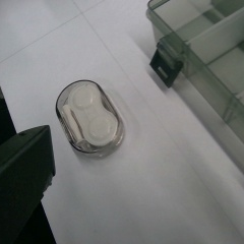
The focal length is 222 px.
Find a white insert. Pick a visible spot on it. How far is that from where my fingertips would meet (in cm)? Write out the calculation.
Where the fingertips would meet: pixel (159, 134), depth ≈ 11.2 cm
White insert: pixel (91, 122), depth ≈ 16.4 cm
Forward = object depth - fingertip depth = 16.4 - 11.2 = 5.2 cm
Right of the fingertips ≈ -4.7 cm
Down from the fingertips ≈ -0.6 cm
Straight-line distance = sqrt(forward^2 + right^2 + down^2) = sqrt(5.2^2 + (-4.7)^2 + (-0.6)^2) = 7.0 cm
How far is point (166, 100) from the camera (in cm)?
17.8
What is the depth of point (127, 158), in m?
0.166
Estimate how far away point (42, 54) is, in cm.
22.0
